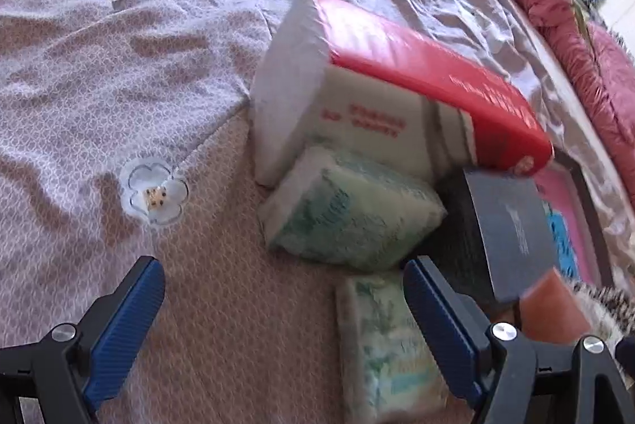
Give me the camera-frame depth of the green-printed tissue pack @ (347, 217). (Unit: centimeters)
Around 14.0 centimeters.
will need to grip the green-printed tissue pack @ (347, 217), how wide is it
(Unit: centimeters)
About 5.2 centimeters.
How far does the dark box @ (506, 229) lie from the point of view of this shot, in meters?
Somewhere near 0.152 meters.
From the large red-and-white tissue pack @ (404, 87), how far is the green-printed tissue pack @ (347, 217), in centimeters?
Close to 5.8 centimeters.
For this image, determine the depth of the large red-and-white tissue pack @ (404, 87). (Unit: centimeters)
13.4 centimeters.
